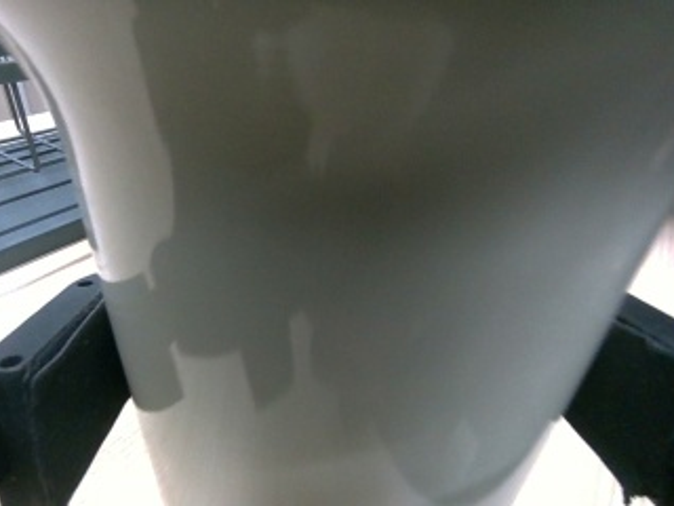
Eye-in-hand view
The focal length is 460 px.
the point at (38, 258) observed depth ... 24.7 centimeters
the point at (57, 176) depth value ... 28.6 centimeters
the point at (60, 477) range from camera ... 6.3 centimeters
